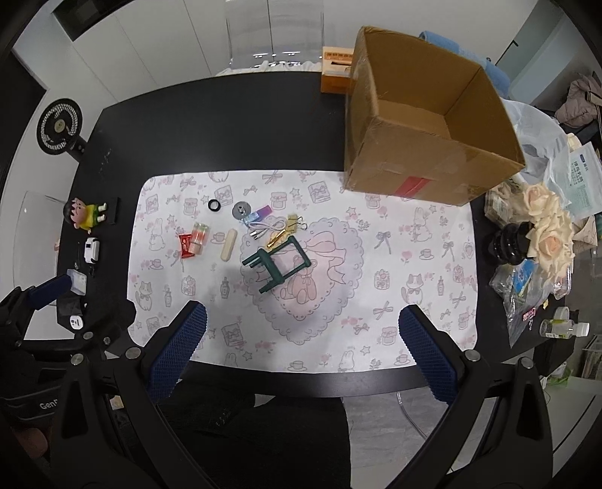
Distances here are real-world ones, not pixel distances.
point-to-point distance point <440, 85>–point <149, 216> ... 27.5 in
point <337, 60> ↔ point <423, 67> distance ... 7.6 in
measured depth of point <440, 85> ... 14.0 in
range point <313, 255> to point <200, 186> ... 10.2 in
point <423, 67> depth estimate ... 12.7 in
camera depth of point <200, 186> ... 16.5 in
